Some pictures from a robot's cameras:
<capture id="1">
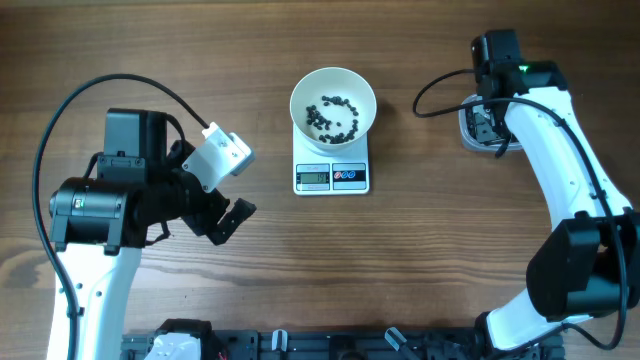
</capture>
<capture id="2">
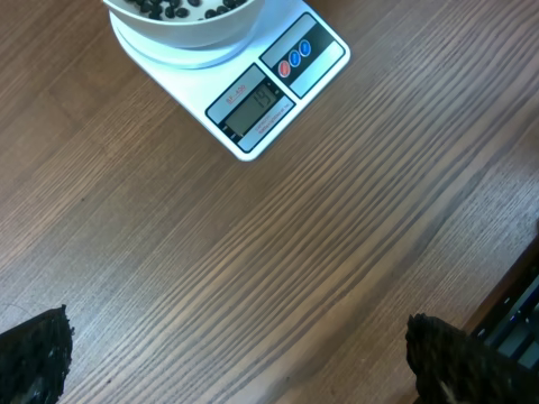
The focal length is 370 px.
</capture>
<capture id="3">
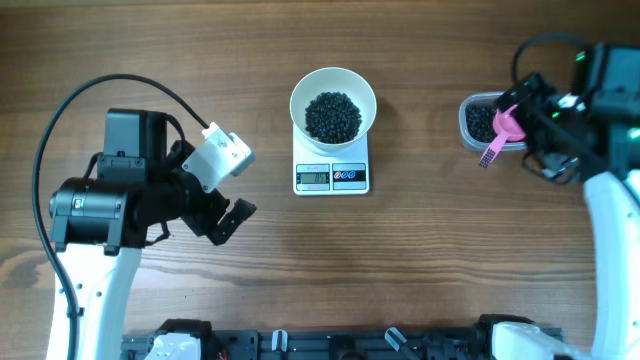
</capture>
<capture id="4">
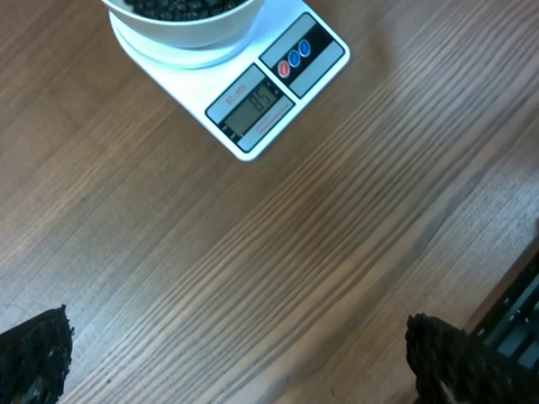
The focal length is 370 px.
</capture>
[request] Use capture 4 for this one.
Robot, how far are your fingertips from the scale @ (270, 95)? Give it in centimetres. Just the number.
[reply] 27.4
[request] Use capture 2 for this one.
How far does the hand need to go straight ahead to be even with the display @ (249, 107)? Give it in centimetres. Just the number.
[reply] 26.1
